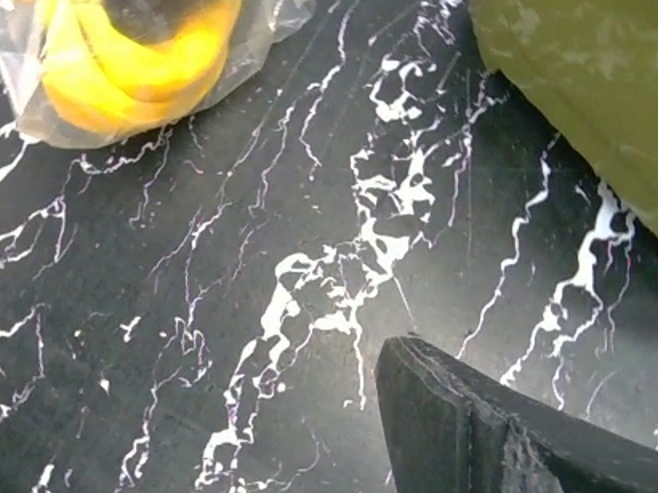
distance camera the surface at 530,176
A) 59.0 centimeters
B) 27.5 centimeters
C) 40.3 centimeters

C

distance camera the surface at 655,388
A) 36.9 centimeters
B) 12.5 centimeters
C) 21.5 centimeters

A

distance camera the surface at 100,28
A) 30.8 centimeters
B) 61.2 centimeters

A

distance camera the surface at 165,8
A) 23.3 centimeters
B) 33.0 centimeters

B

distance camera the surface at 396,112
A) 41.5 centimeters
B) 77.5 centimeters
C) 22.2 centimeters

A

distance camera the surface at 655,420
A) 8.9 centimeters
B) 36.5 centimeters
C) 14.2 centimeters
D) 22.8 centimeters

B

